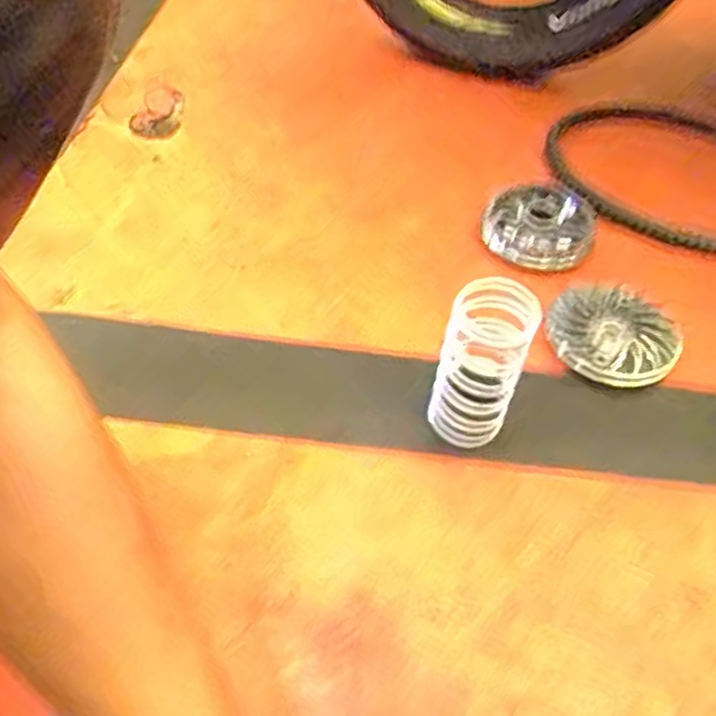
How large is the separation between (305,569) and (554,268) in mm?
379

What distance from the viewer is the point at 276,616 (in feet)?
1.452

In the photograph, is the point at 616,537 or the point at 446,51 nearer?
the point at 616,537

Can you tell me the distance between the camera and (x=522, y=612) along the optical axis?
459 millimetres

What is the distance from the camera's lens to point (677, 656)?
449mm

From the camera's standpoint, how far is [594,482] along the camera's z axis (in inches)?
20.54

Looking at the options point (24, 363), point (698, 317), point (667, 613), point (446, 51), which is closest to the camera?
point (24, 363)

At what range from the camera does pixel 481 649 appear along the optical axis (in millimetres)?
443

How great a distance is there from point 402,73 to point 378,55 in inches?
1.64

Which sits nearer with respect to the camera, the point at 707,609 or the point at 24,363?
the point at 24,363

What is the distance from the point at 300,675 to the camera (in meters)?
0.423

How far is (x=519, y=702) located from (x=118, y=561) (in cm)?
28.4

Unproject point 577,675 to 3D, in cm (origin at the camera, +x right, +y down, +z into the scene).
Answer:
(13.9, 20.1, 43.7)

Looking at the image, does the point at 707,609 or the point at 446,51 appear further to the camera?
the point at 446,51

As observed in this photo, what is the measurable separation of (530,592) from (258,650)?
0.185 metres

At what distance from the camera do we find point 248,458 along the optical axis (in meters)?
0.509

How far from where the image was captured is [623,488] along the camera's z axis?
52.1 centimetres

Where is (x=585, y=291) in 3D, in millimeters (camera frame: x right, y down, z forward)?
(218, -64, 657)

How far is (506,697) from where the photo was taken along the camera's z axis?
1.394 ft

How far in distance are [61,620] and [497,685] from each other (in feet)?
0.940

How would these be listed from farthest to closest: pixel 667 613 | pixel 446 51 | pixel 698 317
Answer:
pixel 446 51
pixel 698 317
pixel 667 613

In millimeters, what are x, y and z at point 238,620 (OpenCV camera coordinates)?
(-76, 167, 437)

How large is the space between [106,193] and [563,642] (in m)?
0.597
